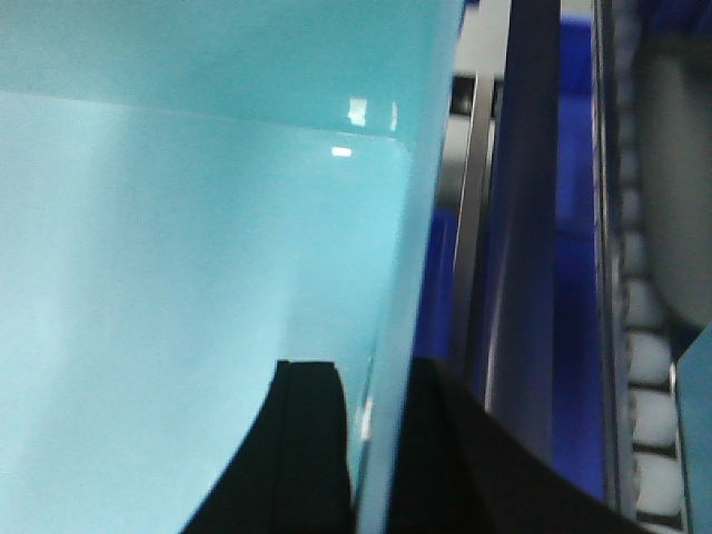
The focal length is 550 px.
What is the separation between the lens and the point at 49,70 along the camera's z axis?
23.0 centimetres

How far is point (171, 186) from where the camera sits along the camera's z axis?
0.215m

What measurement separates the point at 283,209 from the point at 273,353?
56 millimetres

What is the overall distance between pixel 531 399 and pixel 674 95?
0.301 m

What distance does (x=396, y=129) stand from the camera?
0.245m

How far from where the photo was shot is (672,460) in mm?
296

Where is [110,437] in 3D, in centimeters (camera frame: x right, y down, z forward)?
(-9.3, 7.2, 21.0)

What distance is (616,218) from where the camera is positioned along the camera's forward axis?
368mm

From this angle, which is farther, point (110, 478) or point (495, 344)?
point (495, 344)

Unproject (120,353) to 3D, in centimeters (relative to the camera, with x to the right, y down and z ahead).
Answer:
(-8.9, 4.0, 21.1)

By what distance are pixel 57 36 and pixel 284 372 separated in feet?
0.604

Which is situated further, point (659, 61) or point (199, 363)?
point (659, 61)

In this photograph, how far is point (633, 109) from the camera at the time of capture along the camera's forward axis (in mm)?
422

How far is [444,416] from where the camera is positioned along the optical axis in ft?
0.297

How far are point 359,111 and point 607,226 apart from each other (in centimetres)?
21.7

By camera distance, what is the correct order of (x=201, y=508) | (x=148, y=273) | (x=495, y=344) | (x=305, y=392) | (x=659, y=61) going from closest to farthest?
(x=201, y=508)
(x=305, y=392)
(x=148, y=273)
(x=495, y=344)
(x=659, y=61)

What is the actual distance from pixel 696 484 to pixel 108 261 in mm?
298

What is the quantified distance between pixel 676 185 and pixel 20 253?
398 millimetres

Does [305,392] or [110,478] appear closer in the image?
[305,392]

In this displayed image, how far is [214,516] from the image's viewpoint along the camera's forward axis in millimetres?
67

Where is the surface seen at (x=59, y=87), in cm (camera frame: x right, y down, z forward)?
(-12.3, -6.7, 23.1)

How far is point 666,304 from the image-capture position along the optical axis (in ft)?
1.133

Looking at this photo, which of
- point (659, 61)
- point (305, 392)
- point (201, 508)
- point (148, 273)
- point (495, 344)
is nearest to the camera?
point (201, 508)
